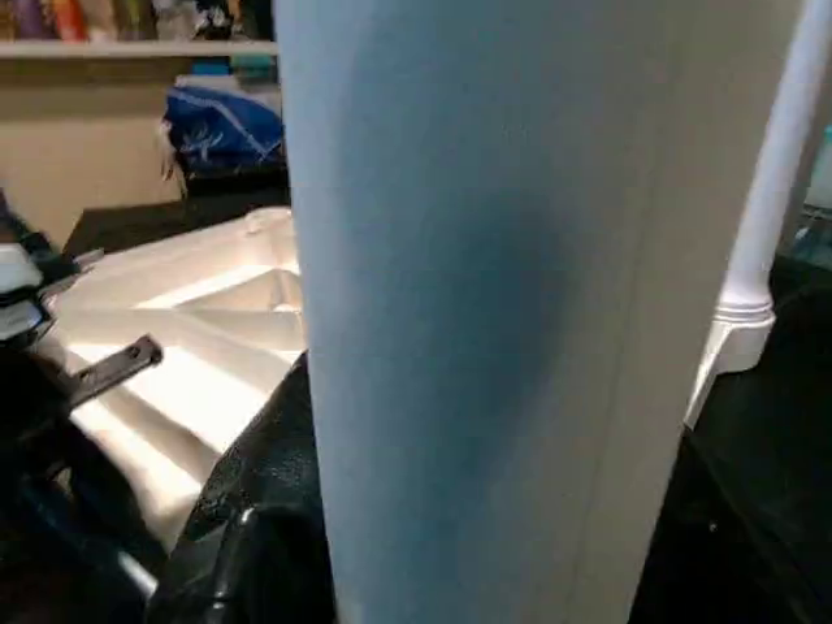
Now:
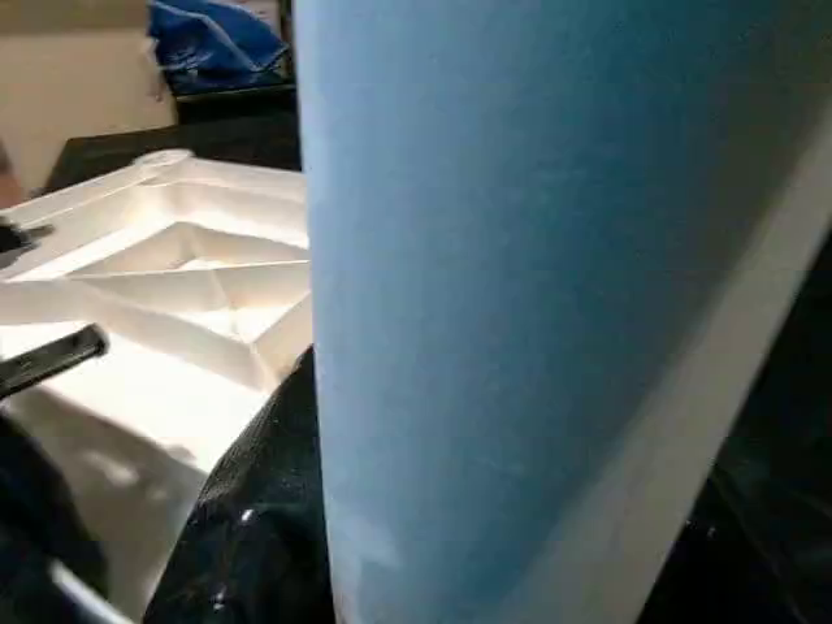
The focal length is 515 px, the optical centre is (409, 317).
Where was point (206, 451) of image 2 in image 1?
hidden
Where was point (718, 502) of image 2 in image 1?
on the gripper
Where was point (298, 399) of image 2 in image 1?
on the gripper
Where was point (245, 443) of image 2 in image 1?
on the gripper
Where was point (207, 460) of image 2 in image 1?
hidden
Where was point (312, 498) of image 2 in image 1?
on the gripper
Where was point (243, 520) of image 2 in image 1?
on the gripper
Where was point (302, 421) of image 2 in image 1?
on the gripper
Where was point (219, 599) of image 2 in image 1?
on the gripper
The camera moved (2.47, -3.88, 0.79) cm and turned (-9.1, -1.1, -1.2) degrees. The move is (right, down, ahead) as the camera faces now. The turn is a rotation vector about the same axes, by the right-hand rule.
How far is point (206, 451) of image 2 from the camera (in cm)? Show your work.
In image 1: hidden, so can't triangulate
Depth ≈ 24.8 cm
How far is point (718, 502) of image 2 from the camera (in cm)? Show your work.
In image 1: it moves with the camera, so can't triangulate
Depth ≈ 6.5 cm
